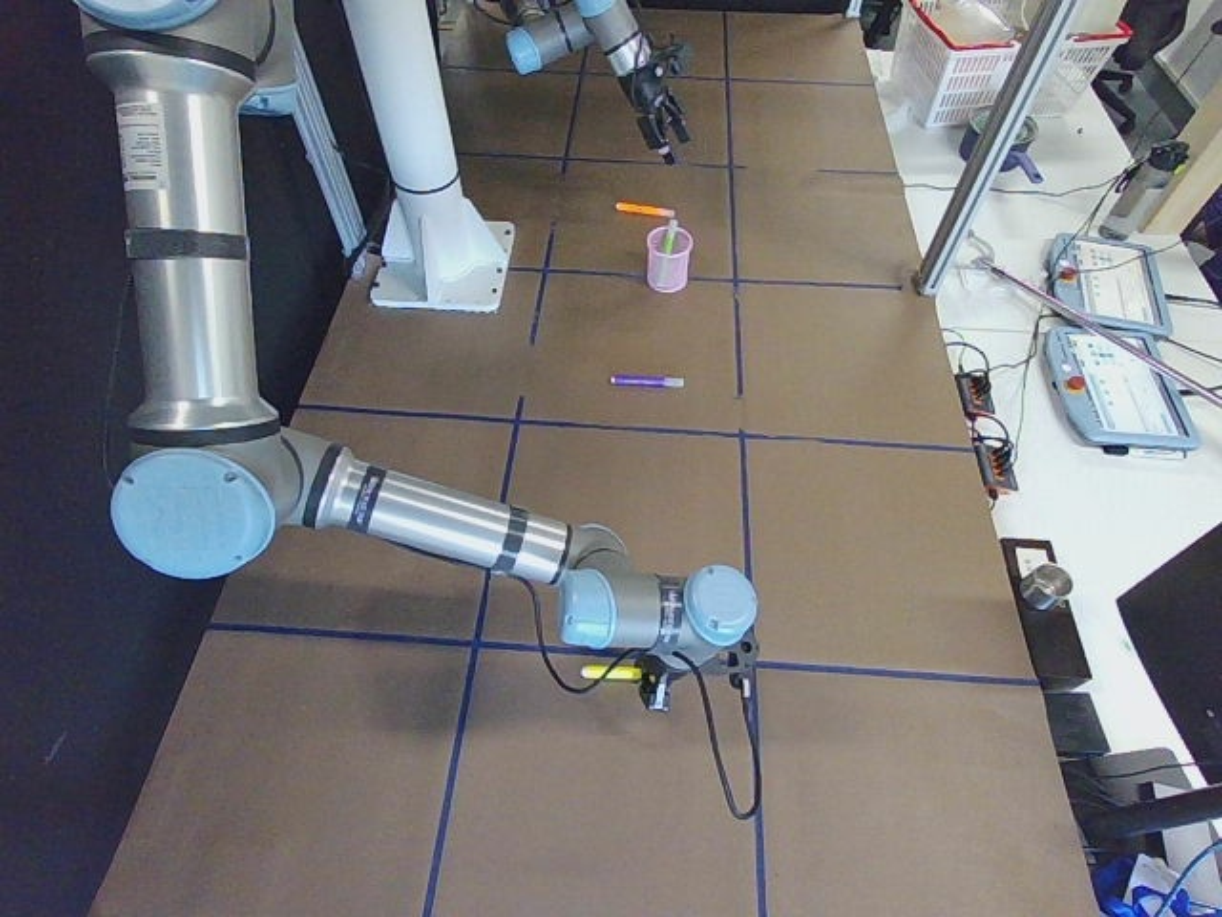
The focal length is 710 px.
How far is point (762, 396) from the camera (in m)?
1.29
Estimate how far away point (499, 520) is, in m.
0.79
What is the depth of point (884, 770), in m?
0.93
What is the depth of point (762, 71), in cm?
196.3
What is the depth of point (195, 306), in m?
0.56
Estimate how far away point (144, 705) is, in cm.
105.9
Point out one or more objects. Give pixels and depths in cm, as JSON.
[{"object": "small steel cup", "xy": [1043, 589], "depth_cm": 108.0}, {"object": "pink mesh pen holder", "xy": [667, 260], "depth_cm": 140.8}, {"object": "aluminium frame post", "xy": [1041, 37], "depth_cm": 102.7}, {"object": "white red plastic basket", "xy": [955, 60], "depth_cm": 179.8}, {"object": "grey water bottle", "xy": [1129, 203], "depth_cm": 162.1}, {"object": "long metal rod", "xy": [1011, 279], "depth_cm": 160.1}]
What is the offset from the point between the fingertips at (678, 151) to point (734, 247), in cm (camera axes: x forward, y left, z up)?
18.5, -13.8, -13.0
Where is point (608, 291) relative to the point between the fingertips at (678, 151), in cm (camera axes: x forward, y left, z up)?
10.3, 13.5, -24.3
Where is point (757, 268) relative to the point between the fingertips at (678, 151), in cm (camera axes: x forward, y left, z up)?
14.8, -18.0, -18.5
